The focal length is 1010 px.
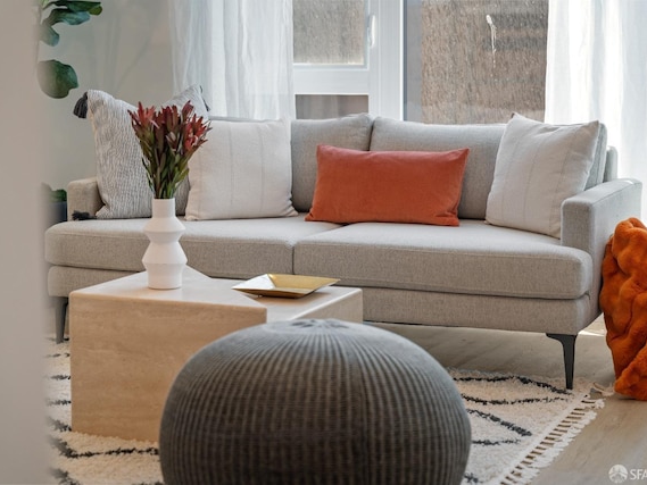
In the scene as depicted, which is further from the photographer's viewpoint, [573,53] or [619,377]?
[573,53]

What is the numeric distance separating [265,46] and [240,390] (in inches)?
132

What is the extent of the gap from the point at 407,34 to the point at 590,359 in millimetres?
1917

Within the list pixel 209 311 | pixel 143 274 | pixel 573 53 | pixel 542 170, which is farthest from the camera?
pixel 573 53

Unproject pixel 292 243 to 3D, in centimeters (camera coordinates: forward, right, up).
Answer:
(363, -11, 0)

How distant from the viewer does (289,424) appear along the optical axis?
1723 mm

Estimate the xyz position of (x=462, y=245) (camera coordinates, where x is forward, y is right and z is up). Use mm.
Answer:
(3382, 467, -11)

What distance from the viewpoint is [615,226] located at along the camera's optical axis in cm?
355

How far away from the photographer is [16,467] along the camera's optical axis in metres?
0.49

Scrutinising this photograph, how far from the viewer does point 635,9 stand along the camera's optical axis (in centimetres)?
415

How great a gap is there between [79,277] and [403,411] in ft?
7.71

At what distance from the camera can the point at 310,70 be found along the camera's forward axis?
4992mm

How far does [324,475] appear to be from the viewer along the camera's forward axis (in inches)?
66.9

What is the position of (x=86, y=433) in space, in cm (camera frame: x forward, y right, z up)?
(276, -65, -53)

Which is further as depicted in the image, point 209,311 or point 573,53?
point 573,53

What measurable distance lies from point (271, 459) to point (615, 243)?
2047 millimetres

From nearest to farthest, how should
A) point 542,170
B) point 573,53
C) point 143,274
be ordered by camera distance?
point 143,274
point 542,170
point 573,53

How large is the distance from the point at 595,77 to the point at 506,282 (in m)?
1.40

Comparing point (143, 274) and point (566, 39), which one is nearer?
point (143, 274)

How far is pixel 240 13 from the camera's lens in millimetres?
4913

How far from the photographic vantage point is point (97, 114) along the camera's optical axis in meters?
4.06

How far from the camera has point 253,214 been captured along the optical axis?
13.5ft

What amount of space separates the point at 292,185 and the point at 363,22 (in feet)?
3.62
